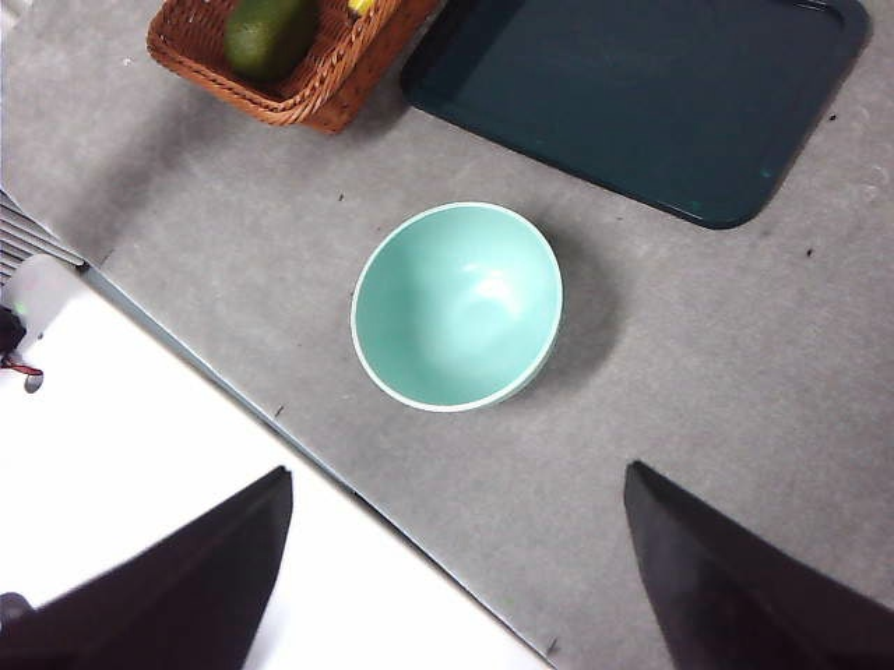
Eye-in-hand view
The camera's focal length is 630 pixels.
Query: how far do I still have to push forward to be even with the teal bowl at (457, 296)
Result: Around 0.273 m.
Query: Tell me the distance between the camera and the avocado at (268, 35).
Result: Around 0.454 m.
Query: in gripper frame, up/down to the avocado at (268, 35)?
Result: Up 0.107 m.
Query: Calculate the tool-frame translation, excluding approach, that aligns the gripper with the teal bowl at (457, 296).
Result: Left 0.001 m, down 0.049 m.
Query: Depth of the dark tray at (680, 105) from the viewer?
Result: Around 0.386 m.
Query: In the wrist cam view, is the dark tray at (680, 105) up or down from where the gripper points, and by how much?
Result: Up 0.062 m.
